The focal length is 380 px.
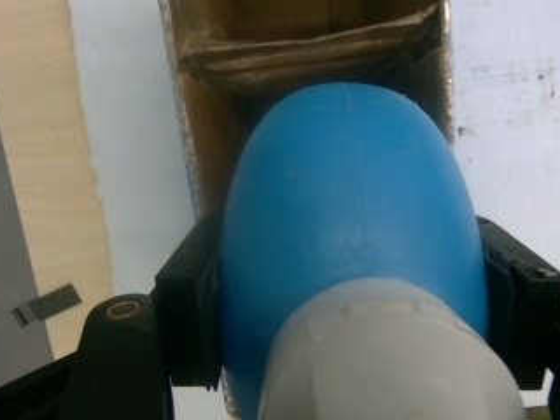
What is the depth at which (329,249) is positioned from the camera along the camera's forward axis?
0.234 ft

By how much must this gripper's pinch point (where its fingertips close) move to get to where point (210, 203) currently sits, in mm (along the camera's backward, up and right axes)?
(-51, 10, -46)

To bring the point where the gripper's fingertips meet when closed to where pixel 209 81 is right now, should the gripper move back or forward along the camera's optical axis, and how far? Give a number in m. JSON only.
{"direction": "forward", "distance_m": 0.067}

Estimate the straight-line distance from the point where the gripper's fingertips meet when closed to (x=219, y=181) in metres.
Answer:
0.083

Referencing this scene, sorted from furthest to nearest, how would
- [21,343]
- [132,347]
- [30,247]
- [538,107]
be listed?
1. [21,343]
2. [30,247]
3. [538,107]
4. [132,347]

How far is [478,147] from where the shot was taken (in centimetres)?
30.3

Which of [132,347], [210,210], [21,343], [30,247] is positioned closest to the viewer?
[132,347]

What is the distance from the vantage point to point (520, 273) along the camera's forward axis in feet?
0.238

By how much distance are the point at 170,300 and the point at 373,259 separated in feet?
0.131

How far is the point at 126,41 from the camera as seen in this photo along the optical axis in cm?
31.7

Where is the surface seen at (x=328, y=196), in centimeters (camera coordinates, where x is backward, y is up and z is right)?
(-7.5, 0.3, 1.0)

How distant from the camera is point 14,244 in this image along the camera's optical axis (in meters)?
1.074

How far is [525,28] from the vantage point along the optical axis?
0.288 meters

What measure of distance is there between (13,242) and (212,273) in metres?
1.221

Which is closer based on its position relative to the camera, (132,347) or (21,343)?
(132,347)

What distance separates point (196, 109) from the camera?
161 millimetres

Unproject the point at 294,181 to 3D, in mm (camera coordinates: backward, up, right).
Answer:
(-79, 6, 3)

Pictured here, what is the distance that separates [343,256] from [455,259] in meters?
0.025

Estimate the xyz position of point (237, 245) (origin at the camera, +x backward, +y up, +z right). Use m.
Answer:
(-0.082, -0.008, -0.009)

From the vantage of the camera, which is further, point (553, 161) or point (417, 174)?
point (553, 161)

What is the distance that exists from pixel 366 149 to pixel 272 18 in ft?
0.837

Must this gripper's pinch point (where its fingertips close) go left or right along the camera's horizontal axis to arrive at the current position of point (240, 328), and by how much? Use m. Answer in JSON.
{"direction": "left", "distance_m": 0.025}

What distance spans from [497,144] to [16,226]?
1174 mm

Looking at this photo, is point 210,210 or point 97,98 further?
point 97,98

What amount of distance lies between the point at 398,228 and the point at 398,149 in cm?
1.9

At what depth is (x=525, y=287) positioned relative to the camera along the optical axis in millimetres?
70

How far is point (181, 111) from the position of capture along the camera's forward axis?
15.0cm
